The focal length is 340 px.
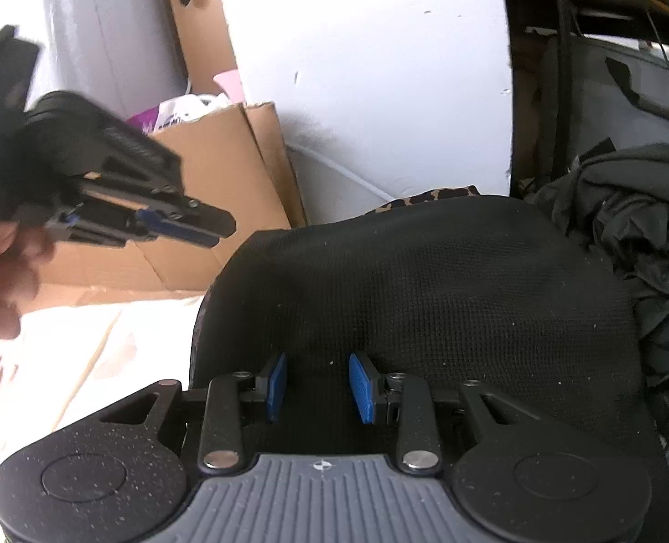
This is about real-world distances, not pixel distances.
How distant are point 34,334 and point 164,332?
0.971ft

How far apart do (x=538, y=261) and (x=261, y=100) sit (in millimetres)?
260

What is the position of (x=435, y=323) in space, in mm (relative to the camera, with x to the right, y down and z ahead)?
(50, 25, 162)

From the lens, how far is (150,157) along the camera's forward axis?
0.428 ft

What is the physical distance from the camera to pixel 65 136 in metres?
0.097

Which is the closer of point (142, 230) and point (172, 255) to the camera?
point (142, 230)

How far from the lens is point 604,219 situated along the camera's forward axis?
212 mm

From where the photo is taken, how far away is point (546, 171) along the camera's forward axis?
41.6cm

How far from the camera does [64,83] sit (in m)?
0.348

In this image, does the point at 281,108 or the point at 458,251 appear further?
the point at 281,108

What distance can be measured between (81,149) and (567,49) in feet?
1.567

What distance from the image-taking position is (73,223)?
14.9cm

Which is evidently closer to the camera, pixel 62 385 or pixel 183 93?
pixel 62 385

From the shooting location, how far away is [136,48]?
1.486ft

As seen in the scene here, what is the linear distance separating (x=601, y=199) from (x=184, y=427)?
307mm

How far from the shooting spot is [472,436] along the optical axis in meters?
0.063

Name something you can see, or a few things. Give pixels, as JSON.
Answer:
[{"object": "black garment", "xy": [419, 291]}]

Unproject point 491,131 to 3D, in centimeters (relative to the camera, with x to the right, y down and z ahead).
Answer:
(14.0, -12.5, 26.1)
